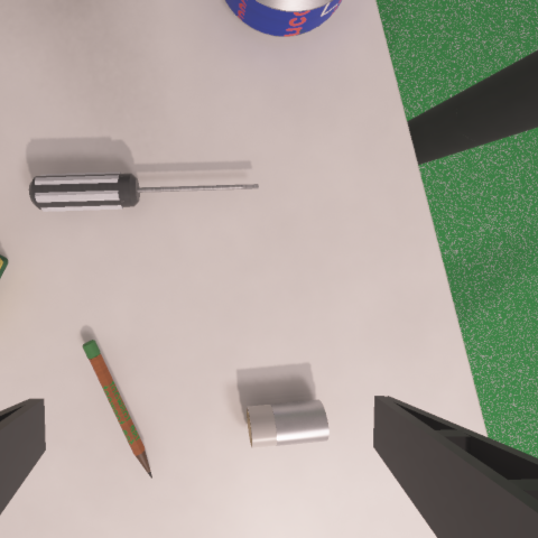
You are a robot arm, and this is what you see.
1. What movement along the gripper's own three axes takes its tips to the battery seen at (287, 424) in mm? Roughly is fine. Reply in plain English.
The move is 49 mm right, 61 mm down and 119 mm forward.
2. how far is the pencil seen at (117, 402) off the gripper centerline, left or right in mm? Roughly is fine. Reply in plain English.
Just about 62 mm left.
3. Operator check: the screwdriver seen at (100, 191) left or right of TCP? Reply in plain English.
From what I can see, left.
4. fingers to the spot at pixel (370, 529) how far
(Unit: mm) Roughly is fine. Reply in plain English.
246 mm.
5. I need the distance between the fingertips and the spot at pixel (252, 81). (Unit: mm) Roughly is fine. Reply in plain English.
Roughly 211 mm.
